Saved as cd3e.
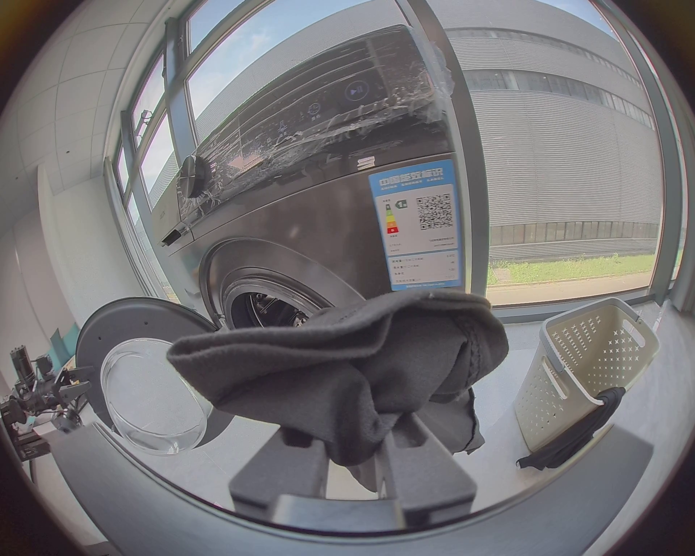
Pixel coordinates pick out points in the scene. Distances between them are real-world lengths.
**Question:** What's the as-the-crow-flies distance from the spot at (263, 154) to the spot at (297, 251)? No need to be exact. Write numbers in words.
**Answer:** Ten centimetres.

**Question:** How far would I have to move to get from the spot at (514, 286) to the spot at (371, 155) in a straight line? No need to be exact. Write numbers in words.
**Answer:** Ninety-one centimetres.

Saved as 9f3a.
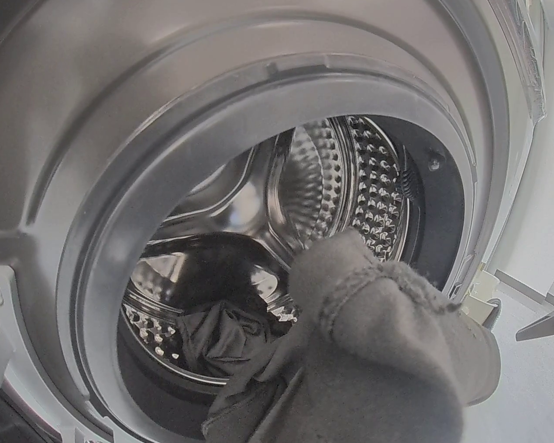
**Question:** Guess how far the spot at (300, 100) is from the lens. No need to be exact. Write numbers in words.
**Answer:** Seven centimetres.

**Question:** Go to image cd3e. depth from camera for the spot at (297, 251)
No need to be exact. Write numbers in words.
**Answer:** Twenty centimetres.

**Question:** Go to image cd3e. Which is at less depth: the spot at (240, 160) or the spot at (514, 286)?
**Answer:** The spot at (240, 160).

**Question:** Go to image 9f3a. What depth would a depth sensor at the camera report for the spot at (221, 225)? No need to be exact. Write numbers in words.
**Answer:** Thirty-seven centimetres.

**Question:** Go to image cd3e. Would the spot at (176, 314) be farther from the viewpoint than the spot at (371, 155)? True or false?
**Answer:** True.

